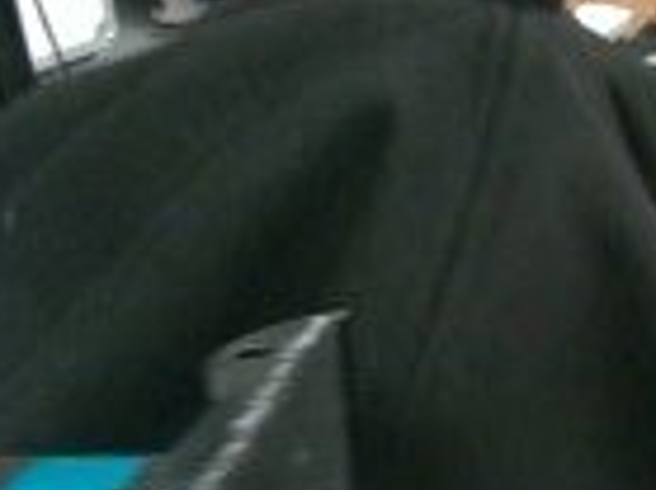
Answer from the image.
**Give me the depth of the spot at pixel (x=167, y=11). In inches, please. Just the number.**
117.7

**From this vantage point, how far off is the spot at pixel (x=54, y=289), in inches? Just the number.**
7.0

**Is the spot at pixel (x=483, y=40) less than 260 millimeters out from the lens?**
yes

